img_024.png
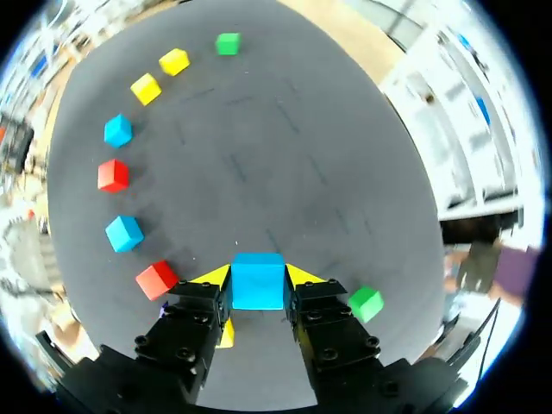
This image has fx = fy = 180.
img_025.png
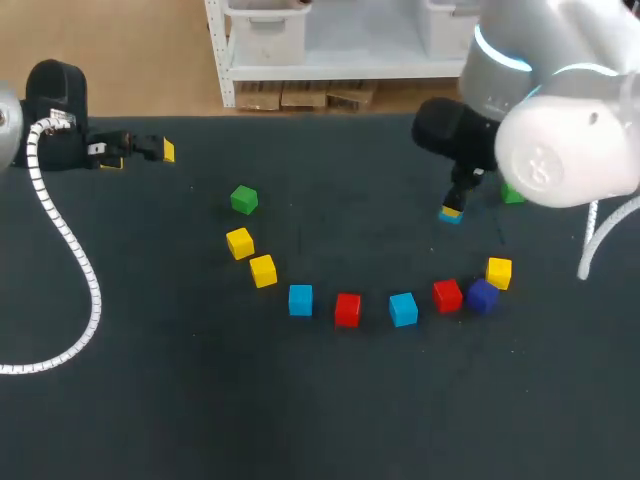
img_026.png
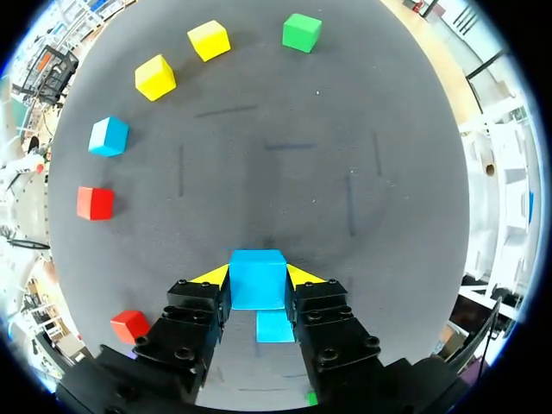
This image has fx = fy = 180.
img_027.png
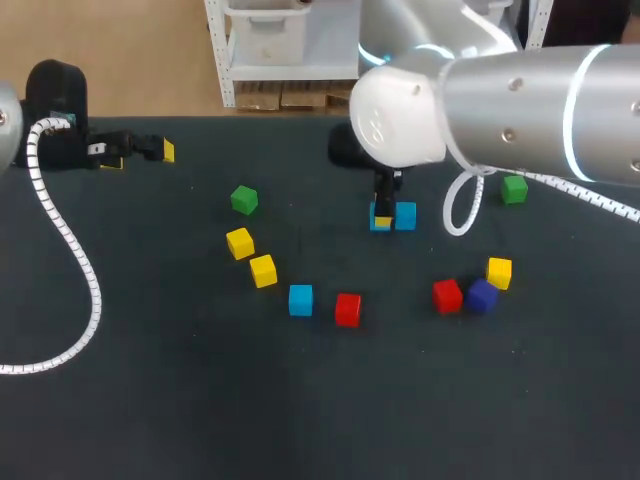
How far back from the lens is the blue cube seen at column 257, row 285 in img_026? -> Somewhere near 3.6 inches.
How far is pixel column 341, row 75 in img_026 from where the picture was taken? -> 5.1 inches or so.
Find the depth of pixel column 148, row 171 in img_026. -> The depth is 5.3 inches.
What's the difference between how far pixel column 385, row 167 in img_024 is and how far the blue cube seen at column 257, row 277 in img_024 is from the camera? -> Just about 4.7 inches.
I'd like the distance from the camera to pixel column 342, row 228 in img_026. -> The depth is 5.0 inches.
